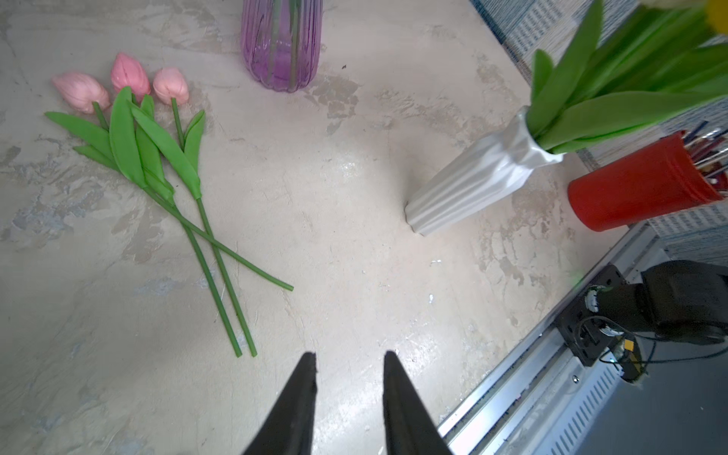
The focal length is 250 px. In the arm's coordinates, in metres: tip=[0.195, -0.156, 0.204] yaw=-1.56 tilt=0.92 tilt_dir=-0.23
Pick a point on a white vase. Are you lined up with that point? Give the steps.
White vase: at (491, 169)
Where the gripper would land, going straight down: (296, 349)
Error right in the picture ≈ 0.149 m
Error up in the picture ≈ 0.140 m
Picture right, in the arm's axes = (cos(yaw), sin(yaw)) = (cos(-1.56), sin(-1.56)) = (0.011, -1.000)
Picture up, in the arm's axes = (-sin(yaw), cos(yaw)) = (1.000, 0.011)
Move = error right × picture right + error up × picture up = 0.149 × (0.011, -1.000) + 0.140 × (1.000, 0.011) = (0.142, -0.147) m
Goal = tip + move = (0.195, -0.156) + (0.142, -0.147) = (0.337, -0.303) m
Length of the move = √(0.142² + (-0.147)²) = 0.204 m
Lined up (within 0.02 m)? 0.204 ≥ 0.02, so no
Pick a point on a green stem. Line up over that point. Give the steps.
Green stem: at (97, 108)
Where the gripper would land, going straight down: (296, 349)
Error right in the picture ≈ -0.230 m
Error up in the picture ≈ 0.219 m
Picture right, in the arm's axes = (cos(yaw), sin(yaw)) = (cos(-1.56), sin(-1.56)) = (0.011, -1.000)
Picture up, in the arm's axes = (-sin(yaw), cos(yaw)) = (1.000, 0.011)
Move = error right × picture right + error up × picture up = -0.230 × (0.011, -1.000) + 0.219 × (1.000, 0.011) = (0.216, 0.232) m
Goal = tip + move = (0.195, -0.156) + (0.216, 0.232) = (0.411, 0.076) m
Length of the move = √(0.216² + 0.232²) = 0.317 m
Lined up already (within 0.02 m)? 0.317 ≥ 0.02, so no
